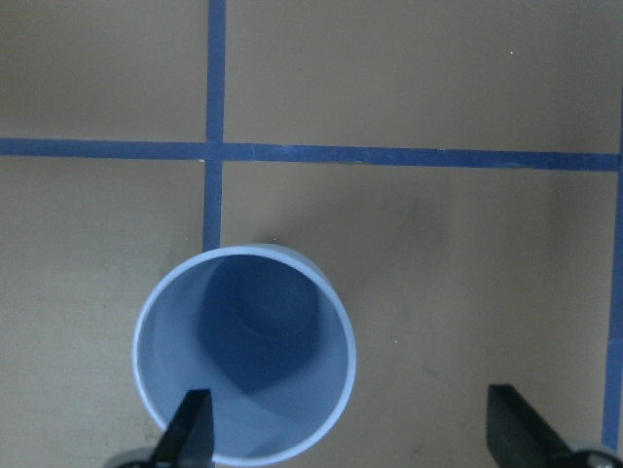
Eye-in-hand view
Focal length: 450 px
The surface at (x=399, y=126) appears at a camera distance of 25.2 centimeters.
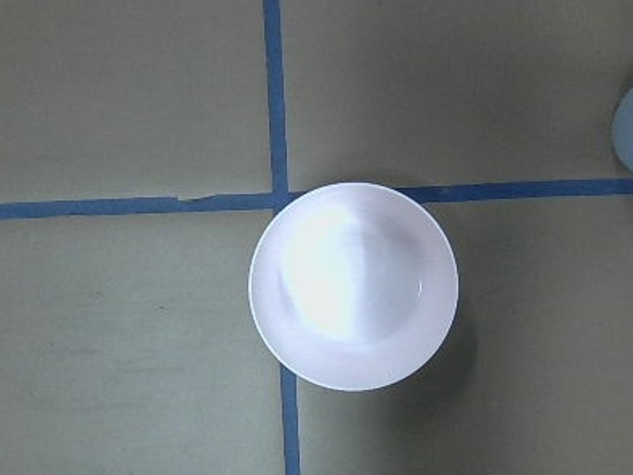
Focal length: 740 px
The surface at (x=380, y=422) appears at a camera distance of 47.0 centimeters.
